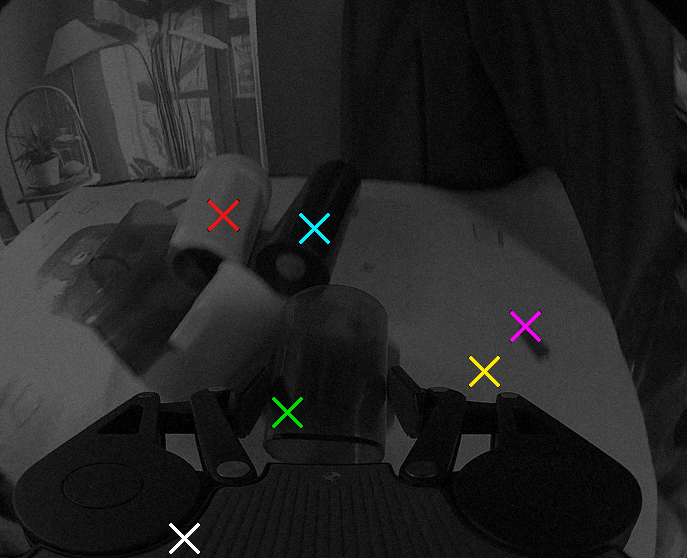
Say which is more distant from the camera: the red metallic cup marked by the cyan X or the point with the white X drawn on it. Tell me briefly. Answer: The red metallic cup marked by the cyan X, by depth.
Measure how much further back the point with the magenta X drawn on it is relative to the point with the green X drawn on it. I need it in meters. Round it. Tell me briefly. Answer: About 0.12 m further away.
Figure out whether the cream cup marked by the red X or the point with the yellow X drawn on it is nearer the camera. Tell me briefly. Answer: The point with the yellow X drawn on it is closest.
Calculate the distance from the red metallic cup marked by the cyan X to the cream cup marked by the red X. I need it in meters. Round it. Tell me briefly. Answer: Approximately 0.08 m.
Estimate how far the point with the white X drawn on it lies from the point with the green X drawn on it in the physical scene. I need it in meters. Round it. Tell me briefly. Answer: My estimate is 0.08 m.
